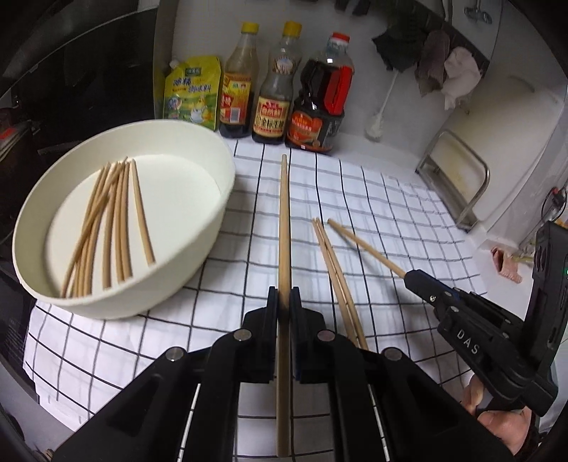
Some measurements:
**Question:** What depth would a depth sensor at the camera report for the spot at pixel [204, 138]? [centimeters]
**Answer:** Looks like 25.3 centimetres.

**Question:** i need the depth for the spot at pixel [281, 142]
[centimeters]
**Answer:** That's 42.1 centimetres.

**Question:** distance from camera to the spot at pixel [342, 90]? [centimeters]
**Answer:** The depth is 29.7 centimetres.

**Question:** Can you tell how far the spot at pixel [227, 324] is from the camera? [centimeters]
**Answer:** That's 18.7 centimetres.

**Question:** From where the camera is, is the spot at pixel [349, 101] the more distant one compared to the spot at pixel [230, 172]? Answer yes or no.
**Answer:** yes

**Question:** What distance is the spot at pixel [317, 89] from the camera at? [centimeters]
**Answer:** It's 32.1 centimetres away.

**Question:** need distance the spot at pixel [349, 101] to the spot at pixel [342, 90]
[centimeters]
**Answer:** About 13.1 centimetres apart.

